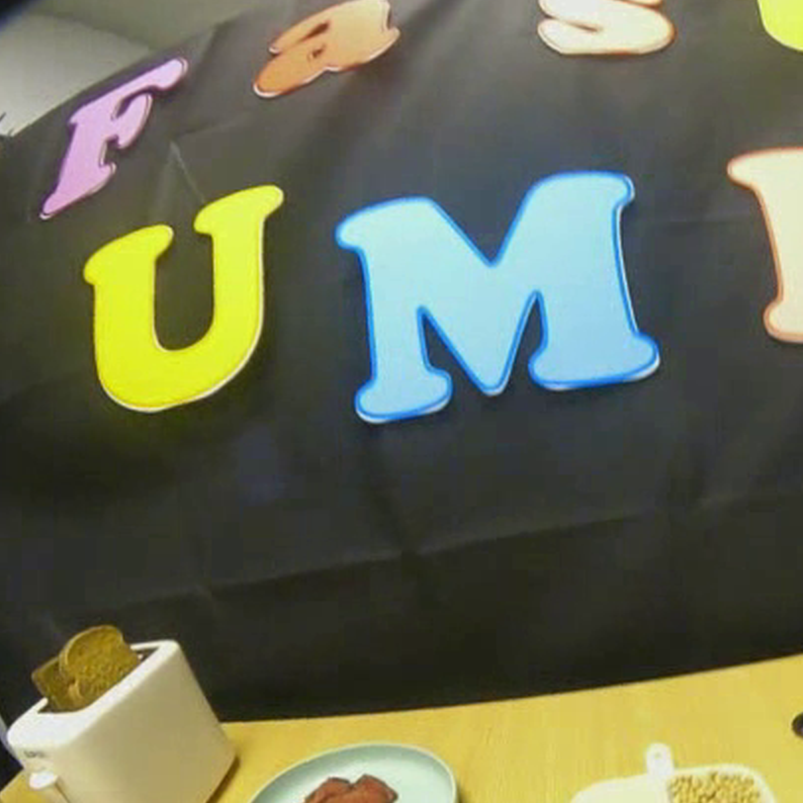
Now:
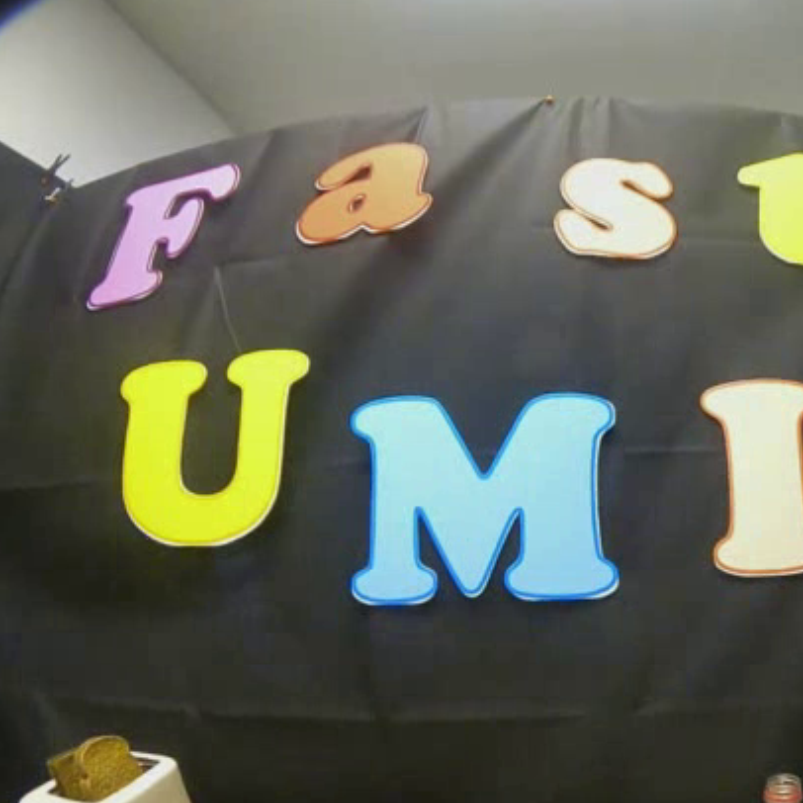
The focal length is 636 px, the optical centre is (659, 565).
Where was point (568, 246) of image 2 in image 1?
[557, 48]
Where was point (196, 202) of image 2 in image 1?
[144, 97]
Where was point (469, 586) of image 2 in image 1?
[490, 382]
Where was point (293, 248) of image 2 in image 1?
[253, 104]
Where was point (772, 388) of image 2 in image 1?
out of view
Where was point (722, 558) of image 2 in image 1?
[775, 323]
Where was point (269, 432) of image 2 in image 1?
[247, 268]
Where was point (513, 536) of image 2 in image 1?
[533, 322]
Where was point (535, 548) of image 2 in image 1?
[559, 331]
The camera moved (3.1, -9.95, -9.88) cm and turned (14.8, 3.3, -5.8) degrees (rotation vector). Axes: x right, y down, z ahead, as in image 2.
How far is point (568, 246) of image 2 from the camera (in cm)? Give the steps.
In image 1: (557, 48)
Lens distortion: too large to triangulate
Depth ≈ 84.1 cm
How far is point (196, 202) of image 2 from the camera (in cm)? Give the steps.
In image 1: (144, 97)
Lens distortion: too large to triangulate
Depth ≈ 70.3 cm
